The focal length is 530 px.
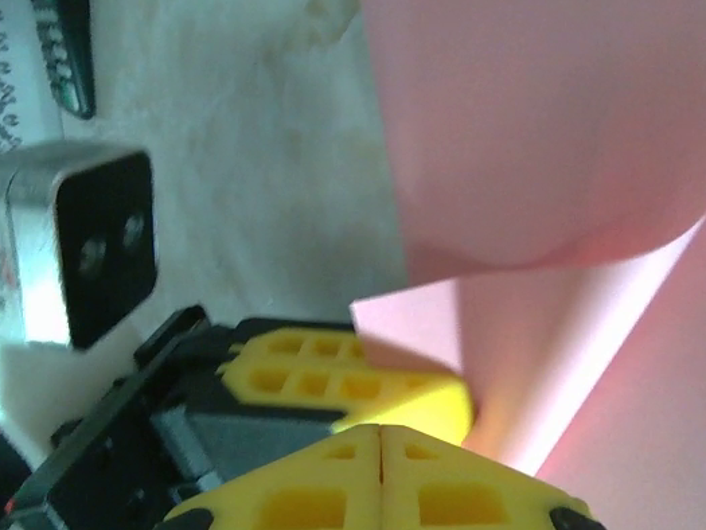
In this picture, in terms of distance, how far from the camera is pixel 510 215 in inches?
5.11

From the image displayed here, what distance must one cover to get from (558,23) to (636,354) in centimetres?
7.3

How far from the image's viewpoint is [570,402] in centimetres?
12.0

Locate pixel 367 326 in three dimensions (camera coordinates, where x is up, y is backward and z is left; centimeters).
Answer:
(-1.6, -14.0, -0.4)

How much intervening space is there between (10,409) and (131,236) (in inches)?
2.07

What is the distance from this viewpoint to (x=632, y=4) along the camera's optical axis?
0.325 feet

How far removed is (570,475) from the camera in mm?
126

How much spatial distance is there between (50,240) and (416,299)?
0.085 meters

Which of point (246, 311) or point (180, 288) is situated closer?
point (246, 311)

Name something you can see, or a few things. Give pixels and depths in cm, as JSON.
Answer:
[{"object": "curled sheet", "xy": [564, 127], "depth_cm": 11.5}]

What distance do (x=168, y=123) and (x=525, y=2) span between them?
0.815ft

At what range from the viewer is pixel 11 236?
11.6 centimetres

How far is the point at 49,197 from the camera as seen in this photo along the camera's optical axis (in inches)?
4.41

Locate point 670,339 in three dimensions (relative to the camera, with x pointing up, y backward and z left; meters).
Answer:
(-0.015, -0.103, -0.064)

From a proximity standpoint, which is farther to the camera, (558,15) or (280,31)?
(280,31)

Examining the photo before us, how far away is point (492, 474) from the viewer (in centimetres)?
7.2

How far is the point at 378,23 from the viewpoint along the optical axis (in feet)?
0.517

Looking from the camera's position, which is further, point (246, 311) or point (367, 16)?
point (246, 311)
